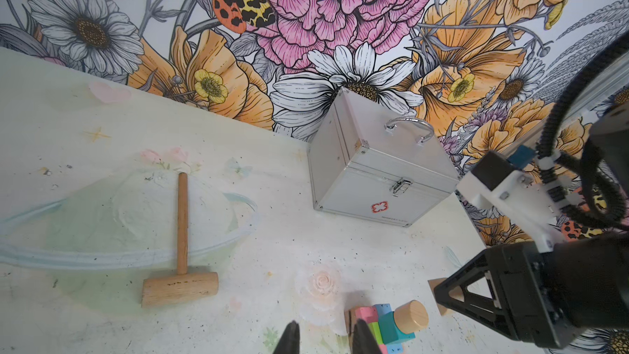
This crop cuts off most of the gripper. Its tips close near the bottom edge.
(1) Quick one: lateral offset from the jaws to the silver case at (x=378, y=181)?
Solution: 94 mm right, approximately.
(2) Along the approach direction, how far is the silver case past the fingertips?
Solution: 322 mm more.
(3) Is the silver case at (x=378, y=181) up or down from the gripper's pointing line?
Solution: Shift down.
